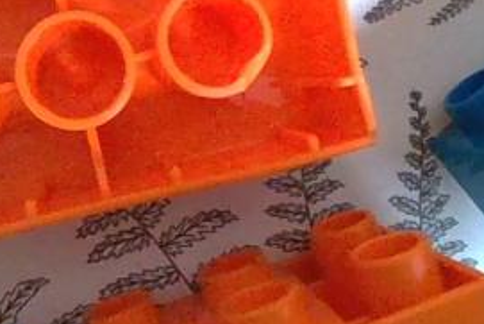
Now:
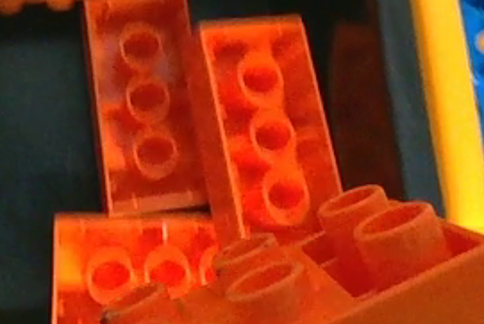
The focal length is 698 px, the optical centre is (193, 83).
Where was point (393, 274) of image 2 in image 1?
on the gripper
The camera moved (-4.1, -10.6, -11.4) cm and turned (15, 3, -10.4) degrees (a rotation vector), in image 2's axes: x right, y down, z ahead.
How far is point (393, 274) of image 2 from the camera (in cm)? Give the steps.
In image 1: it moves with the camera, so can't triangulate
Depth ≈ 7.2 cm
